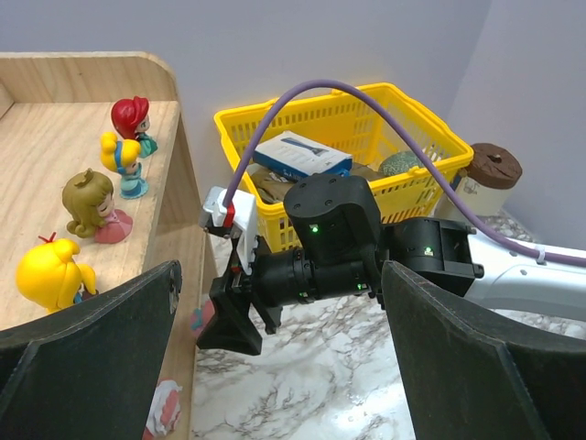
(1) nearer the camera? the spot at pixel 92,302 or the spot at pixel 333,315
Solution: It looks like the spot at pixel 92,302 is nearer.
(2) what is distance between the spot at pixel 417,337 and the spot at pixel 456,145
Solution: Roughly 0.702 metres in a straight line.
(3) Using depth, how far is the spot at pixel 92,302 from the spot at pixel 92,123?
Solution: Roughly 0.356 metres.
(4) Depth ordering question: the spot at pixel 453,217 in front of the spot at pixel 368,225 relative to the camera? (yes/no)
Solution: No.
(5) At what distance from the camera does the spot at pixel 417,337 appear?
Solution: Close to 0.107 metres.
